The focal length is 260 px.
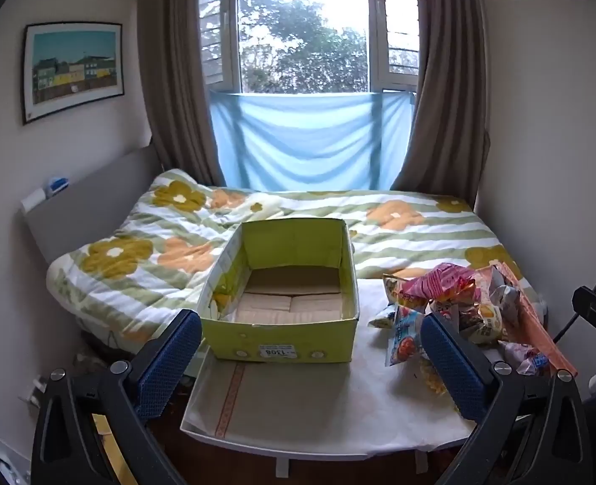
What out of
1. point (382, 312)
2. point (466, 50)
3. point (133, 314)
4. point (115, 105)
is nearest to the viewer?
point (382, 312)

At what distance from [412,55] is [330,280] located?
157.2 cm

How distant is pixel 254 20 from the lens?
1209 mm

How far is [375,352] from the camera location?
1.406 ft

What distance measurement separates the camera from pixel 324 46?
1.286 meters

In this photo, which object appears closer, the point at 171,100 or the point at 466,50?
the point at 466,50

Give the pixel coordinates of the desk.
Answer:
[304, 407]

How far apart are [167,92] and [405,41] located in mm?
1556

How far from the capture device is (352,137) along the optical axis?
1558 mm

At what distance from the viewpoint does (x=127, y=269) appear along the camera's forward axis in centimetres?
83.8

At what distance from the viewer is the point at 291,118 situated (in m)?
1.536

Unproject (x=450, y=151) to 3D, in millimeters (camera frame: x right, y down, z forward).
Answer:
(923, -552, 1314)

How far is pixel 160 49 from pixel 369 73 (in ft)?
4.394

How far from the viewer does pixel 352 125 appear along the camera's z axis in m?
1.519

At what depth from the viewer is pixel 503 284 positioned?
1.370 feet

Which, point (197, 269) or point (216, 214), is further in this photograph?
point (216, 214)

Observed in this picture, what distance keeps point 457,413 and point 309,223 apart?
508mm

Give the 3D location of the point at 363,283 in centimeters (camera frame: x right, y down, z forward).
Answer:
(15.2, 9.7, 59.1)
